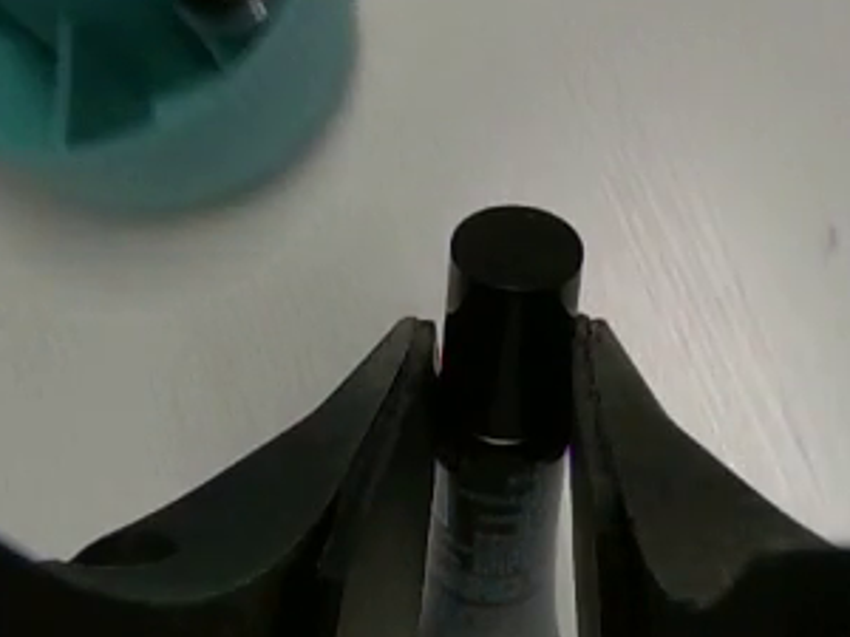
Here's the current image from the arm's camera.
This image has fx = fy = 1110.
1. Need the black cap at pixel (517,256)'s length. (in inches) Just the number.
1.1
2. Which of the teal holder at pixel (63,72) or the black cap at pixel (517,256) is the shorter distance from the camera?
black cap
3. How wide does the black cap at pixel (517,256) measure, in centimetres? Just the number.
1.5
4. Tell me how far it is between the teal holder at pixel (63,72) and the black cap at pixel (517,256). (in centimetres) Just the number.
24.1
